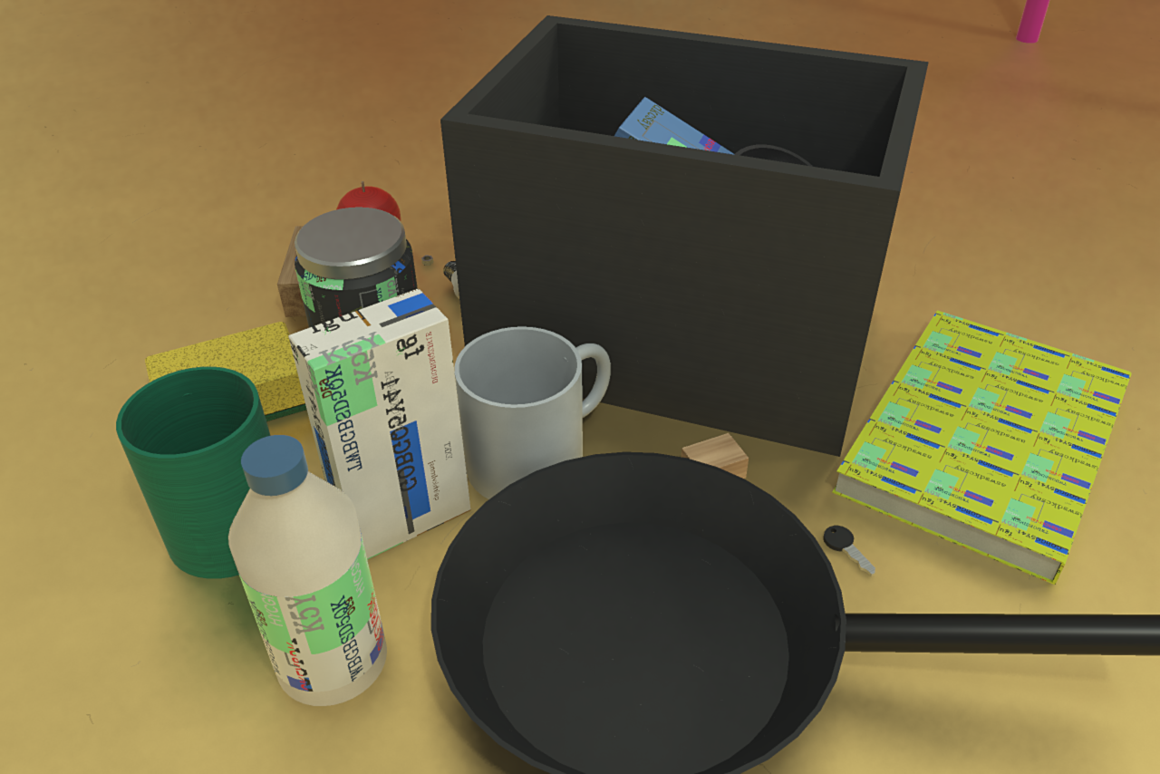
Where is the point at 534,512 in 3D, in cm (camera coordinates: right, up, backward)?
(-3.0, -8.3, -65.6)

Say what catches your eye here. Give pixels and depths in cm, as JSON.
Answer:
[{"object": "book", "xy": [988, 443], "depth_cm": 70.6}, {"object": "bottle", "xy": [306, 576], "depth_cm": 50.3}]

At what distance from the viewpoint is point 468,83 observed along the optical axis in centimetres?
123.2

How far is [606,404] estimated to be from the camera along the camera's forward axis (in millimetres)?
775

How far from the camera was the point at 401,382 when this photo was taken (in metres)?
0.589

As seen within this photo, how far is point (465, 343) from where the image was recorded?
0.786 meters

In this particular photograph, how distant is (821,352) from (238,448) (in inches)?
15.09

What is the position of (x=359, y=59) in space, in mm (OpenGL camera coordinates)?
(-288, 427, -1293)

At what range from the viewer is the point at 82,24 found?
1.394 metres

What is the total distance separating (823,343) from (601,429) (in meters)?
0.181

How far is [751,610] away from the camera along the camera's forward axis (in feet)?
2.035

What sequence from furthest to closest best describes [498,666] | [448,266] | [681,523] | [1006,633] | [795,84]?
[448,266] → [795,84] → [681,523] → [498,666] → [1006,633]

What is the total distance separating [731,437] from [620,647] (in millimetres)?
188

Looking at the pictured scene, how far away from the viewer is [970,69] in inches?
49.28

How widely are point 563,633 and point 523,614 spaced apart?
0.029m

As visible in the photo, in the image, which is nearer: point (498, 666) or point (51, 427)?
point (498, 666)

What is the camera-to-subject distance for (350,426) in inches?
23.05

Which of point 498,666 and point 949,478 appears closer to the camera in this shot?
point 498,666
